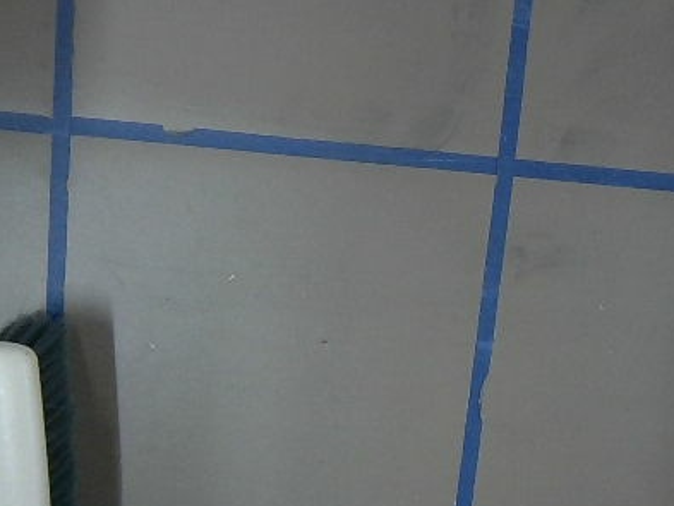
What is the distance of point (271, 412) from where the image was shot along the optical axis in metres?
0.468

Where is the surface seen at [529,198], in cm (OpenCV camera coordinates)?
(10.8, -3.1, 43.7)

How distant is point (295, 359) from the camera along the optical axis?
461 millimetres

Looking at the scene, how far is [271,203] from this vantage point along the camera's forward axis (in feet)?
1.467

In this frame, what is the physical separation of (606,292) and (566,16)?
156mm

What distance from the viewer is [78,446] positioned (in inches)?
18.82

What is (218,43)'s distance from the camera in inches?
17.10

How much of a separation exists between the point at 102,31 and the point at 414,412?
27.2 centimetres

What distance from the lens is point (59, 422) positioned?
1.491 feet

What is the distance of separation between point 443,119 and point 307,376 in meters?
0.166

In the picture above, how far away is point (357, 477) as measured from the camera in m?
0.471

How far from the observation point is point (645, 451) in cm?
45.7

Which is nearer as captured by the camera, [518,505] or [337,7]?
[337,7]

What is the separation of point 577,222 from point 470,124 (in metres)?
0.082

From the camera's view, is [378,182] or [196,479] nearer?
[378,182]

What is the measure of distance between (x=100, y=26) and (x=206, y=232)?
0.122 m

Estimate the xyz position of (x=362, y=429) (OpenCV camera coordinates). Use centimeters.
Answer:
(1.5, 10.4, 46.6)

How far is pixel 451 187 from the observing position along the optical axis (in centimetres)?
43.9

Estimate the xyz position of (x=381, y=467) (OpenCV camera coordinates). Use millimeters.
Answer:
(26, 127, 469)

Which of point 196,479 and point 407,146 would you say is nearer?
point 407,146

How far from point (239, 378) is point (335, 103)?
16.6 cm
